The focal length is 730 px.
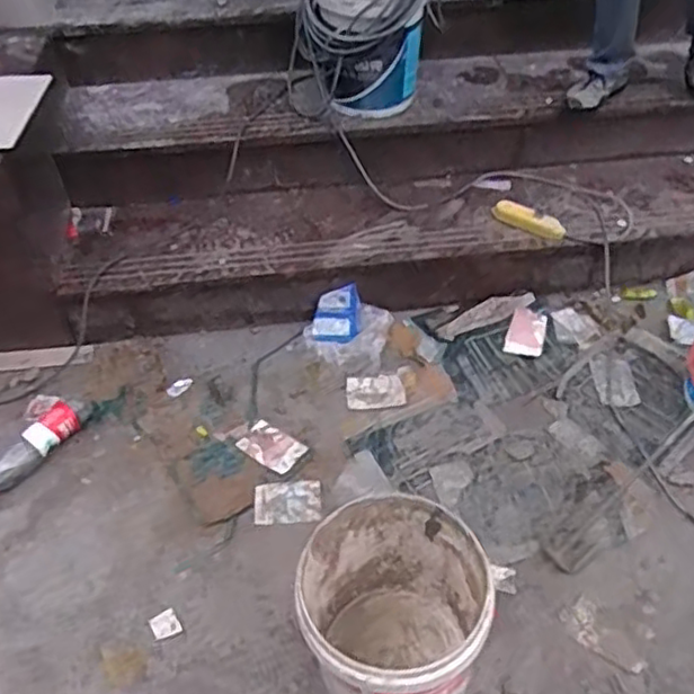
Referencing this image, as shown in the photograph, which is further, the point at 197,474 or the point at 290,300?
the point at 290,300

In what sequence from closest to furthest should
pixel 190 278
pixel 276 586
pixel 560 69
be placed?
pixel 276 586
pixel 190 278
pixel 560 69

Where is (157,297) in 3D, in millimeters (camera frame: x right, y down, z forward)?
(-507, -131, 1932)

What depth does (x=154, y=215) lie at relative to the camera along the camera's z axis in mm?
2095

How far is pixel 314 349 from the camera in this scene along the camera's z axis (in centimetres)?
197.0

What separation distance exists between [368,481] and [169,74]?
4.406 feet

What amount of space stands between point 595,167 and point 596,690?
143.3 centimetres

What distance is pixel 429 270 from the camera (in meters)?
1.941

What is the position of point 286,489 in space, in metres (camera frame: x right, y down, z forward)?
(-0.139, 0.328, 1.690)

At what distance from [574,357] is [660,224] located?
17.49 inches

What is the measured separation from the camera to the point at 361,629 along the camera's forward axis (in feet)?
4.820

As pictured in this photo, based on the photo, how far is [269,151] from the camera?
2.010m

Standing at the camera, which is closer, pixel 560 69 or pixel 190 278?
pixel 190 278

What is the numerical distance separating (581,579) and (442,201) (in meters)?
1.067

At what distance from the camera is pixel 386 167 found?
2068 millimetres

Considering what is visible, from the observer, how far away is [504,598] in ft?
4.958

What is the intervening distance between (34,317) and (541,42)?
5.440 ft

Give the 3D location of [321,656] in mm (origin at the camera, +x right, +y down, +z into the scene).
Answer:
(-39, 477, 1146)

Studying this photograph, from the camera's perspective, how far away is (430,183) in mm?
2111

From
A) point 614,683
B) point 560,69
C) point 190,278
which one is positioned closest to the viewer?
point 614,683

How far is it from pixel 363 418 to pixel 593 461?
55.2 centimetres

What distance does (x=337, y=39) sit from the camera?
1815 millimetres

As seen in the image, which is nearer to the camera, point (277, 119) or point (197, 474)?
point (197, 474)
